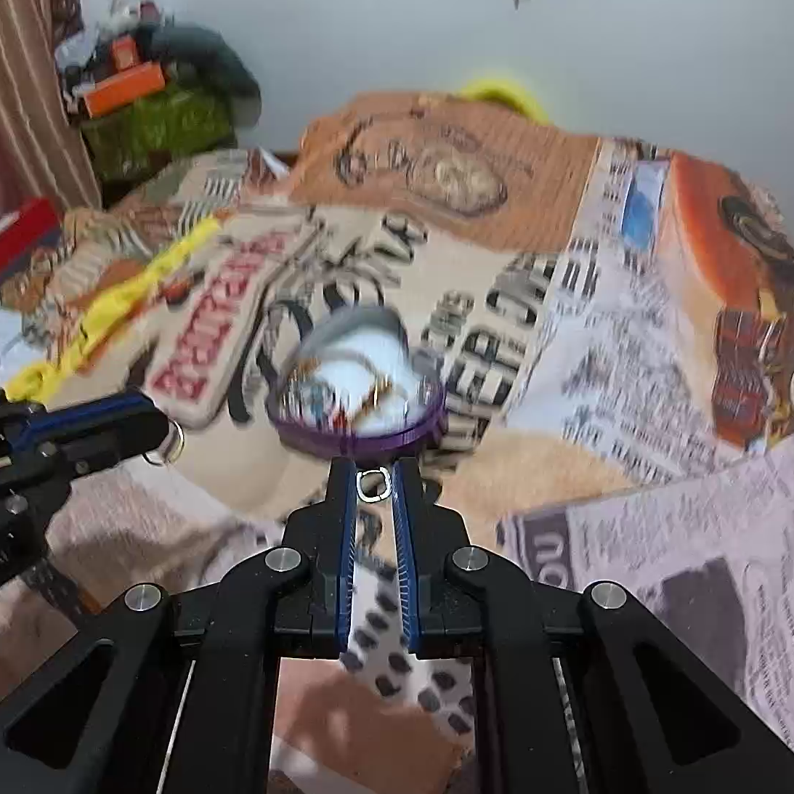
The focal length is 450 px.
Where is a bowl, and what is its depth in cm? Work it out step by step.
Pixel: (357, 394)
Edge pixels: (290, 448), (419, 349)
Apparent size = √((419 - 290)² + (448 - 349)²) = 163 px
Real size ≈ 9.7 cm
Depth = focal length · real size / apparent size = 450 · 9.7 / 163 = 26.8 cm
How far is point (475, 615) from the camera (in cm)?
6.8
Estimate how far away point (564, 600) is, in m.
0.067
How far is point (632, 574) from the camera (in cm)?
18.1
